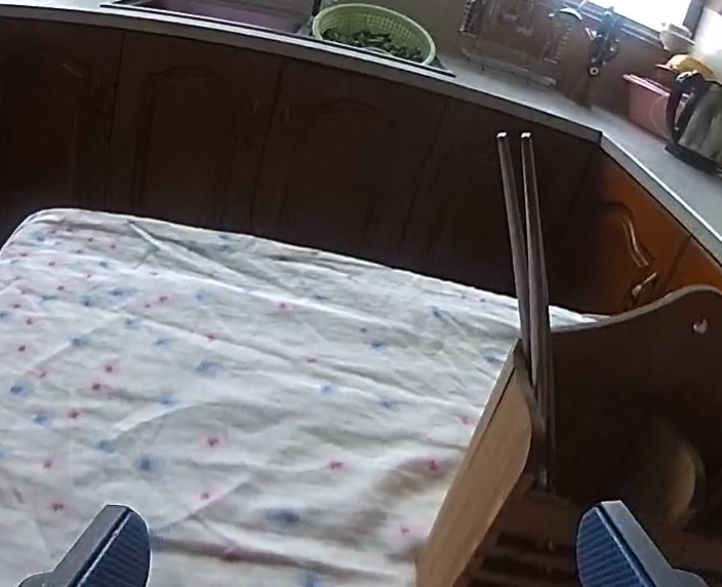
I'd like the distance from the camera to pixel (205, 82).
roughly 1.27 metres

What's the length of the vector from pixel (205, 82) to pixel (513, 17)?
roughly 0.84 metres

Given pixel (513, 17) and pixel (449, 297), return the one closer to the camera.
pixel (449, 297)

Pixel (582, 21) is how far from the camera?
roughly 1.55 metres

